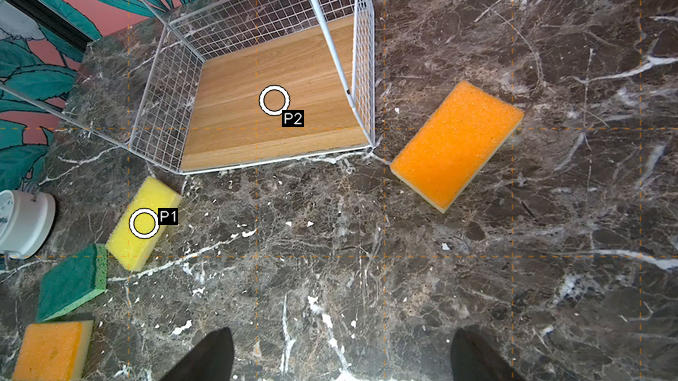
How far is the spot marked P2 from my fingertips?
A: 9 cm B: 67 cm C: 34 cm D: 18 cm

C

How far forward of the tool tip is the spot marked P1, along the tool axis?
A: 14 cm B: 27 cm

B

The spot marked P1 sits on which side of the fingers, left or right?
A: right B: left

B

